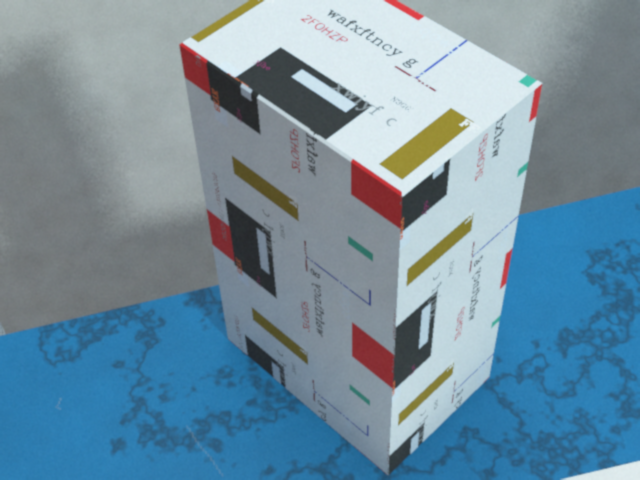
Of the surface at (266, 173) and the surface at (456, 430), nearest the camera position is the surface at (266, 173).
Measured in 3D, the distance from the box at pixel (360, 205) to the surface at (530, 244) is 19.9cm.
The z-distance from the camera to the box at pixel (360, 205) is 30.4cm.
